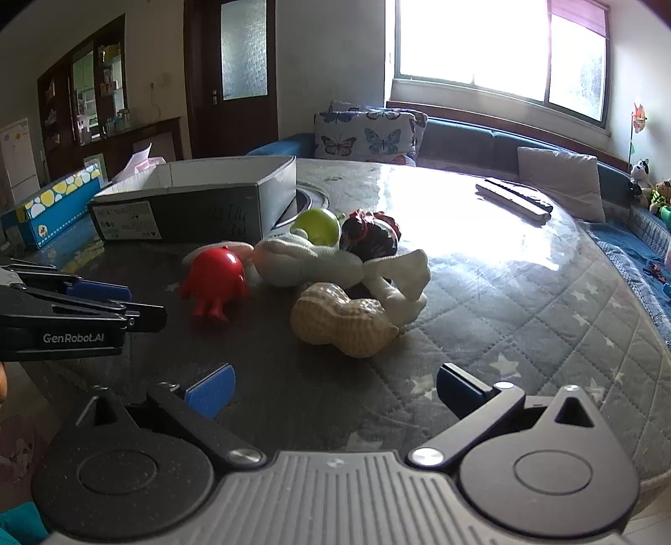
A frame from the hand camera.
After spinning the image a full circle, would the quilted star-pattern table cover at [524, 302] lie right or left of centre?
right
If a loop walks image rows from top to bottom, which of the tan peanut toy at [340, 321] or the green toy at [317, 224] does it hit last?
the tan peanut toy
